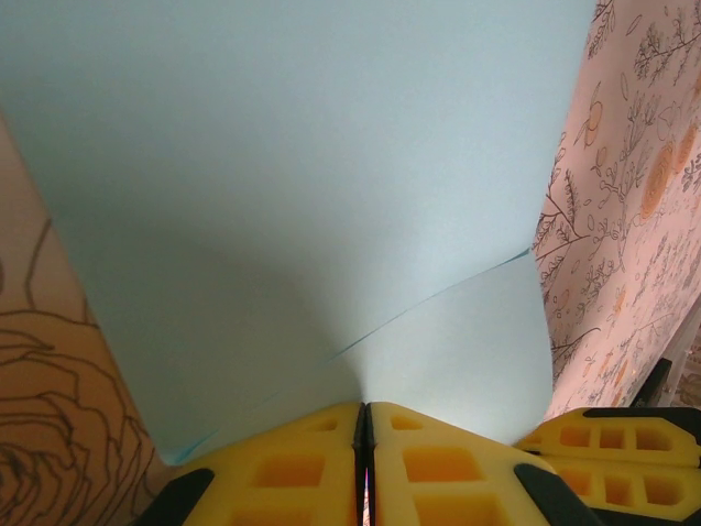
**Depth check: which is nearer the camera, pixel (x=428, y=107) or pixel (x=677, y=201)?**
Pixel (x=428, y=107)

**How far is pixel (x=620, y=157) from me, looking through this camera (cm)?**
16.0 centimetres

**which one closer to camera, pixel (x=51, y=326) or pixel (x=602, y=69)?**
Pixel (x=51, y=326)

**Please report the distance between the lens and pixel (x=660, y=282). (in cm)**
30.2 centimetres

**Can you tell how far pixel (x=438, y=209) is from the camera (cm)?**
9.1 centimetres

**Estimate how far pixel (x=620, y=157) lies from pixel (x=602, y=69) in the physical scene. (in cm)**
4.8 centimetres

**How far off is pixel (x=677, y=201) from pixel (x=428, y=107) (cm)?**
25.5 centimetres

**how far pixel (x=438, y=209) from pixel (x=51, y=326)
(in cm)**
7.0 centimetres

